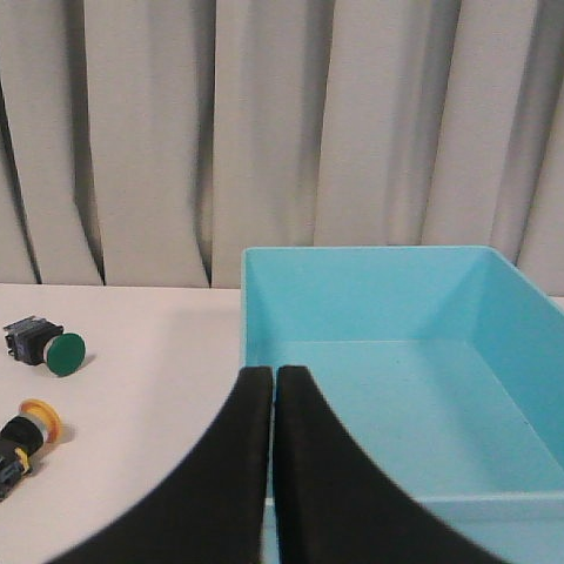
the green button seen at (x=66, y=353) real width (mm)	32
depth to the yellow cap seen at (x=37, y=408) (mm)	430
estimated 3D distance, the yellow cap seen at (x=37, y=408) to the green button seen at (x=66, y=353) (mm)	96
